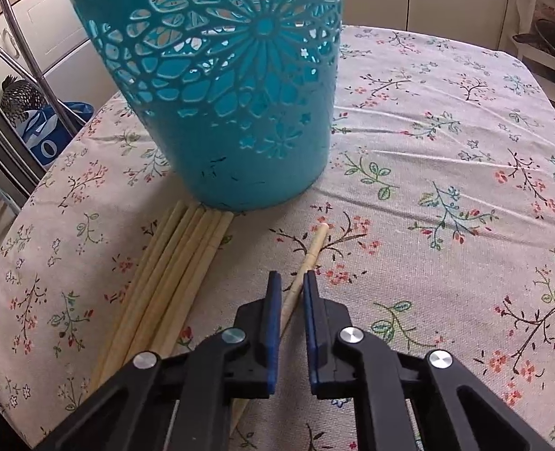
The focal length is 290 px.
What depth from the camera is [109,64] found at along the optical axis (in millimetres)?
86

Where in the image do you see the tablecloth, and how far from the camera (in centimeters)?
[453, 161], 15.6 centimeters

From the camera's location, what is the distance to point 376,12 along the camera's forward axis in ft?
2.63

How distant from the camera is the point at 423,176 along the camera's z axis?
154 mm

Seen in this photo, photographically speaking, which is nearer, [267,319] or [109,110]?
[267,319]

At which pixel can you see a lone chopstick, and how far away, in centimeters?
(314, 247), 14.1 centimeters

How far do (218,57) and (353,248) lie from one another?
104mm

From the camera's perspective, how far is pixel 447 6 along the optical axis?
0.64 metres

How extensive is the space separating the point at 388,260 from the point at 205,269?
9.1cm

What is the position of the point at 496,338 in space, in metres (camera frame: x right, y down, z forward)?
(0.100, 0.054, 0.096)

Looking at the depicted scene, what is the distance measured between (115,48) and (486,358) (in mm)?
196

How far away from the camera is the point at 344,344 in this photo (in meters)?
0.07

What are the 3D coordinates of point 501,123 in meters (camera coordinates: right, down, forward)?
(0.181, -0.081, 0.167)

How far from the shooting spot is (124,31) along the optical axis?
67 millimetres

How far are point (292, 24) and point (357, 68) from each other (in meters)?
0.18

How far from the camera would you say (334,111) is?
0.652ft

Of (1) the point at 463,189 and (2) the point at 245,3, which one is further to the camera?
(1) the point at 463,189

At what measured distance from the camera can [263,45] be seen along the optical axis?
0.08 metres

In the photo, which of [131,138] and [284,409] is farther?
[131,138]
